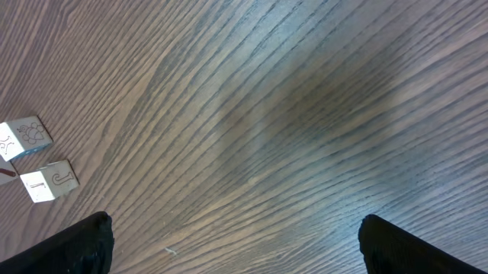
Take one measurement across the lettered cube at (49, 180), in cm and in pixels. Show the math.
True size ~ 3.1 cm
Opposite edges: (44, 166), (56, 197)
Size in pixels = sqrt((56 - 44)**2 + (197 - 166)**2) = 33 px
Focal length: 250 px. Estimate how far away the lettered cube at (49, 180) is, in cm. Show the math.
Depth = focal length * true size / size in pixels = 250 * 3.1 / 33 = 23.5 cm
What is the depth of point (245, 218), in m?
0.219
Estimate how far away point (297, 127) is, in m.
0.183
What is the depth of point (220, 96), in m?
0.191
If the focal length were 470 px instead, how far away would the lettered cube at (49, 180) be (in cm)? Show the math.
Depth = focal length * true size / size in pixels = 470 * 3.1 / 33 = 44.2 cm
